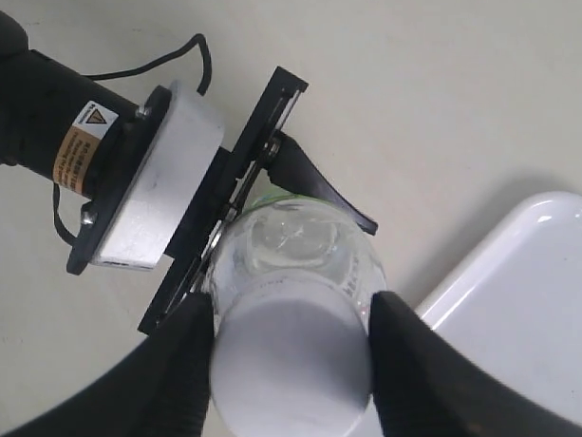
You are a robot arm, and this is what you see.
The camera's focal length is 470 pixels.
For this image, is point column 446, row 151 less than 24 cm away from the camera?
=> No.
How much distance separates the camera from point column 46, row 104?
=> Roughly 22.1 cm.
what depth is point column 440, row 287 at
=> Roughly 31.2 cm.
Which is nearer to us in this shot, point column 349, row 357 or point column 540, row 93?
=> Point column 349, row 357.
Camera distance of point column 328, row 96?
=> Roughly 35.8 cm.
